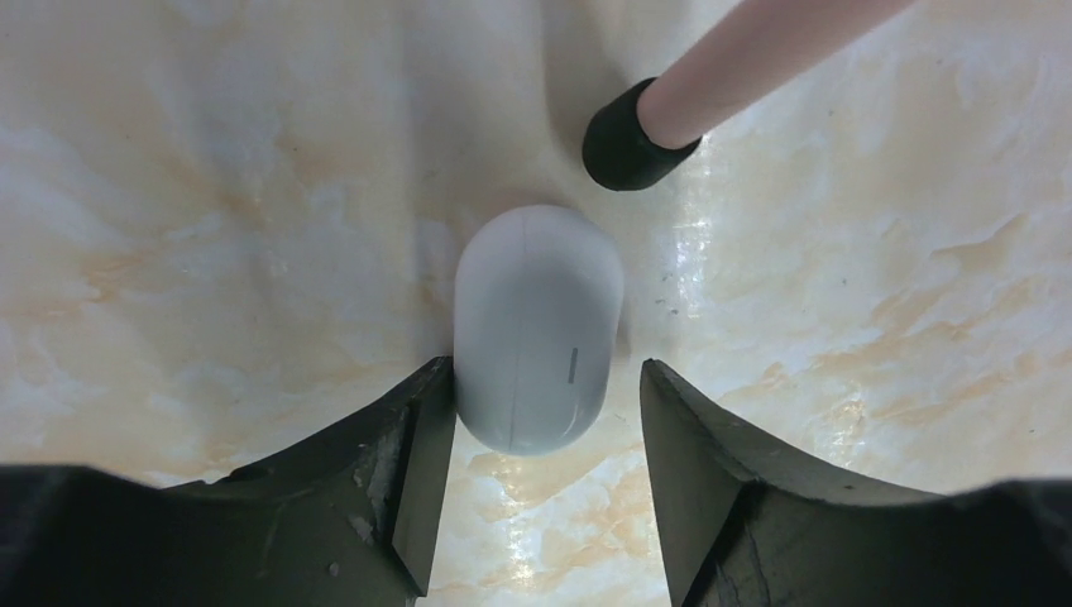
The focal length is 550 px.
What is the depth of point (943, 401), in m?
0.19
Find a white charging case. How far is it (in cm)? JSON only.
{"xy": [541, 277], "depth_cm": 12.0}
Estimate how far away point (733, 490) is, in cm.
7.4
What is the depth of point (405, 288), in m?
0.14
